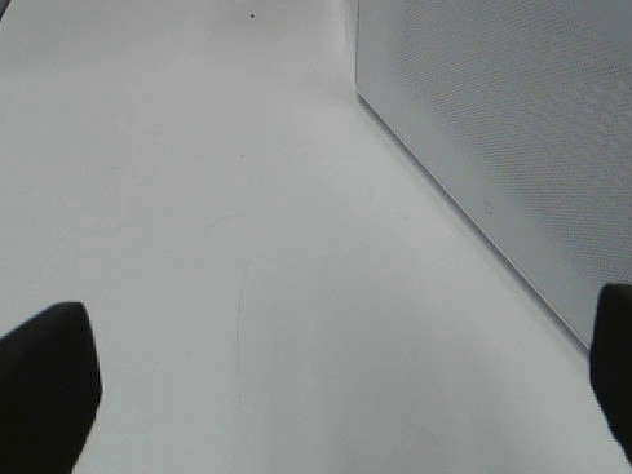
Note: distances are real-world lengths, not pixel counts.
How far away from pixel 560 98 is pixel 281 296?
20.9 centimetres

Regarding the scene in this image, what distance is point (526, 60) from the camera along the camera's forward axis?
332 millimetres

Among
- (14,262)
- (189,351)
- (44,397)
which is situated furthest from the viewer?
(14,262)

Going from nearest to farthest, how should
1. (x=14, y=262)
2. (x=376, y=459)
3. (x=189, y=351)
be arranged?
(x=376, y=459), (x=189, y=351), (x=14, y=262)

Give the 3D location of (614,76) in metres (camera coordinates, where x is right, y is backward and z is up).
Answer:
(0.136, -0.283, 0.073)

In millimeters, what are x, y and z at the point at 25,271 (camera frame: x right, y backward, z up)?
(-193, -439, -23)

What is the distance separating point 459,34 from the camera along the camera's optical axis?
377 mm

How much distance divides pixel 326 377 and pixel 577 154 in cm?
19.0

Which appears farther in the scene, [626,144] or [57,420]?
[626,144]

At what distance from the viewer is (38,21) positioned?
24.65 inches

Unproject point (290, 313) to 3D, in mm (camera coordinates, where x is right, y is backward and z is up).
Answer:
(-16, -412, -48)

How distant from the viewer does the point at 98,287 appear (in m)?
0.43

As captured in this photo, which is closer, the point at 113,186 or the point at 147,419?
the point at 147,419

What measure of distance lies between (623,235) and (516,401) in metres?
0.12

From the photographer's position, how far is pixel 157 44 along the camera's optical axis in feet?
1.96

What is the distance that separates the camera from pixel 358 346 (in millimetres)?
395

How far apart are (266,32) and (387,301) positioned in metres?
0.32

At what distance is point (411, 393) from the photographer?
1.230ft

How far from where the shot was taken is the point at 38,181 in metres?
0.49

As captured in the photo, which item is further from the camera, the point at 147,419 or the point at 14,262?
the point at 14,262

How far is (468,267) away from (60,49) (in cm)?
42.4

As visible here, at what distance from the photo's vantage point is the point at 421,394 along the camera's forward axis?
37.5 cm

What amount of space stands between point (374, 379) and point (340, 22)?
1.223 ft
